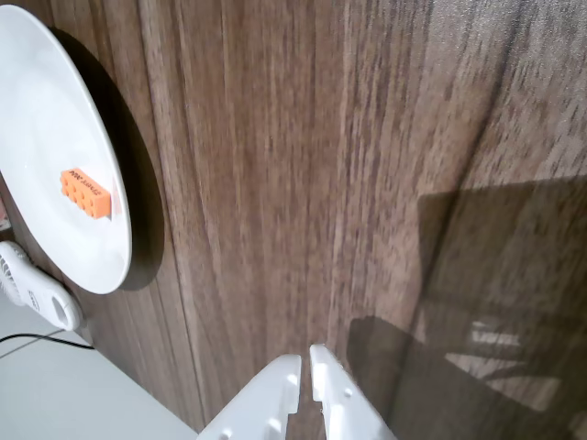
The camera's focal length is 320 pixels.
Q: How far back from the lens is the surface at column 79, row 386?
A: 41.1 cm
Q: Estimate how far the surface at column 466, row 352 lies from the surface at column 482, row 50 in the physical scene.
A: 9.4 cm
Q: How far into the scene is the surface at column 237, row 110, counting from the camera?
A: 13.6 cm
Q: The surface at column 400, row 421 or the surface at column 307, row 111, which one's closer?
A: the surface at column 307, row 111
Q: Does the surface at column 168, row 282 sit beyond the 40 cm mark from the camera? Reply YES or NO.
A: NO
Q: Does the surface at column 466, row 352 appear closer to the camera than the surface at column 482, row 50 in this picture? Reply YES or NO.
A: NO
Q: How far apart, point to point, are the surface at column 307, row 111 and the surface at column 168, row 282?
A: 15.8 cm
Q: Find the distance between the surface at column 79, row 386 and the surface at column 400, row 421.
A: 41.8 cm
